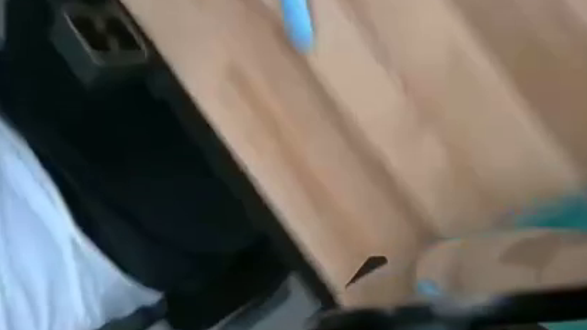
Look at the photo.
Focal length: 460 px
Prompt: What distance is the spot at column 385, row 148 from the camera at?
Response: About 0.288 metres from the camera.

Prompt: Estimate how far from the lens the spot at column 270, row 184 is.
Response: The spot at column 270, row 184 sits about 0.345 metres away.

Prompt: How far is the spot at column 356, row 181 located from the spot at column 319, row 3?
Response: My estimate is 0.114 metres.

